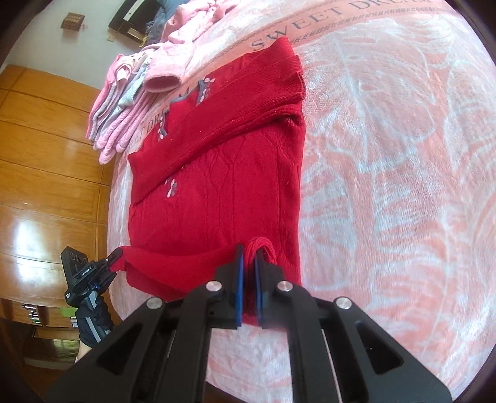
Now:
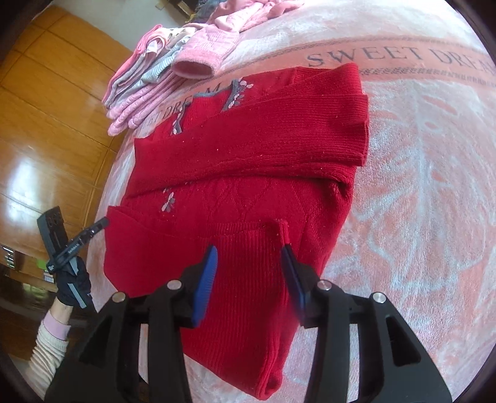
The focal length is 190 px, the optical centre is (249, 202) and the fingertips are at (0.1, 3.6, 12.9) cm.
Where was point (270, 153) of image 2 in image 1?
[238, 116]
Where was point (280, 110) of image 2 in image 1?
[239, 87]
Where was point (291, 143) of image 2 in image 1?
[251, 105]
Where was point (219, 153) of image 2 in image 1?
[202, 132]
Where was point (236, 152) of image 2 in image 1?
[214, 126]
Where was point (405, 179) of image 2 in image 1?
[341, 98]
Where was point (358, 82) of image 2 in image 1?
[289, 49]
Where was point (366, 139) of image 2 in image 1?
[302, 83]
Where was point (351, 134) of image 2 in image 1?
[290, 83]
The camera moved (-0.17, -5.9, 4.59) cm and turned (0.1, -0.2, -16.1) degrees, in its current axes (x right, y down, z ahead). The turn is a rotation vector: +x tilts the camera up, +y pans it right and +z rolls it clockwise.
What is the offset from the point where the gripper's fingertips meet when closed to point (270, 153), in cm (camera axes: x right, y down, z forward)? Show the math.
In image 1: (238, 116)
Lens distortion: too large to triangulate
Estimated depth ≈ 17.2 cm
Right of the camera ≈ 1.9 cm
Down from the camera ≈ -4.6 cm
Offset = (right, down, depth) − fingertips = (1.9, -4.6, 17.2) − (0.1, 3.6, 12.9) = (1.8, -8.2, 4.3) cm
If I closed now, would that point be between the fingertips? no
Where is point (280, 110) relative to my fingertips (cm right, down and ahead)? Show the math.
In image 1: (239, 87)
Lens distortion: too large to triangulate
Estimated depth ≈ 18.5 cm
Right of the camera ≈ 3.4 cm
Down from the camera ≈ -9.9 cm
Offset = (right, down, depth) − fingertips = (3.4, -9.9, 18.5) − (0.1, 3.6, 12.9) = (3.3, -13.5, 5.6) cm
If I closed now, would that point be between the fingertips? no
